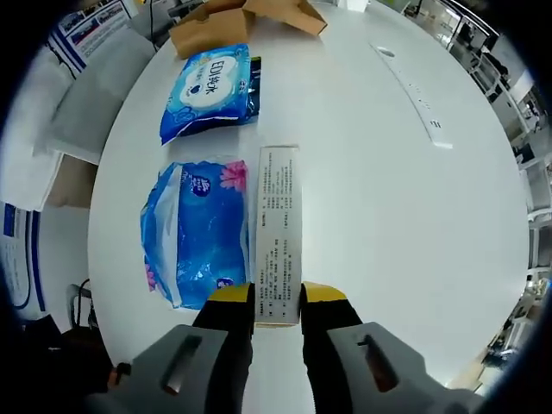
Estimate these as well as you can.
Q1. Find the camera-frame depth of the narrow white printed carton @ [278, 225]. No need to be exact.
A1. About 10 cm from the camera.

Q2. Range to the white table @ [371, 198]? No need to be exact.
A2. I'd say 17 cm.

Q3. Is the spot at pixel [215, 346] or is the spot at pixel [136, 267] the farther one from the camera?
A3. It's the spot at pixel [136, 267].

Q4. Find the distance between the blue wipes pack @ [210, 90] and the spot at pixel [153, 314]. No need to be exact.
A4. About 28 cm, straight-line.

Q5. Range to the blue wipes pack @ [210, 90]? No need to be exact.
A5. Roughly 18 cm from the viewpoint.

